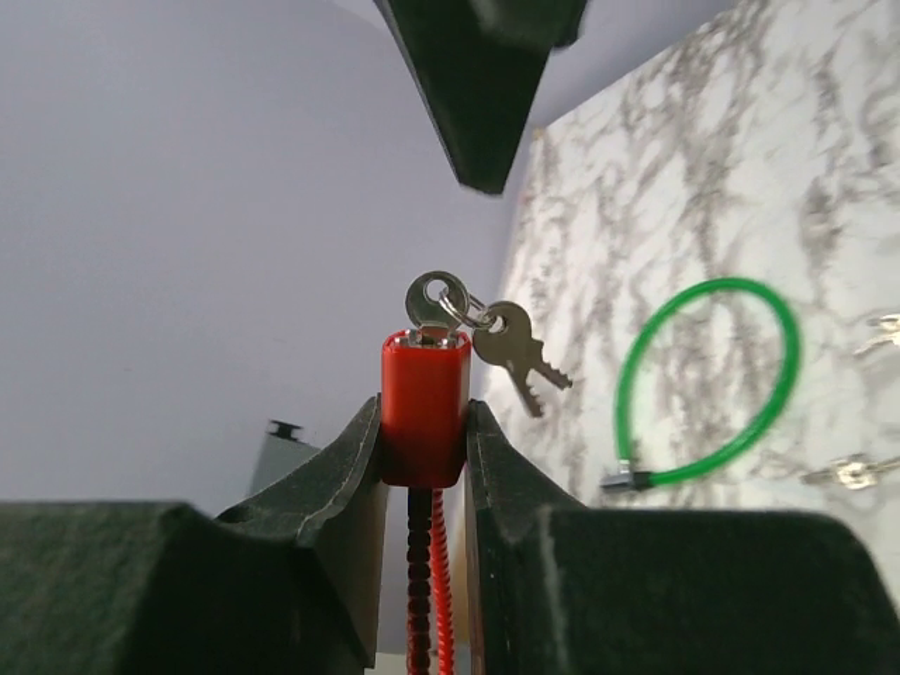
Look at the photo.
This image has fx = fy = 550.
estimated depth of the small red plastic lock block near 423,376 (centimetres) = 11.4
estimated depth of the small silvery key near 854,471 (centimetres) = 41.8
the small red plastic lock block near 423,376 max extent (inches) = 1.2
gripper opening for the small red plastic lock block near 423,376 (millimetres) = 18
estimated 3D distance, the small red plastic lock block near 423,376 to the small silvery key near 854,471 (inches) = 17.6
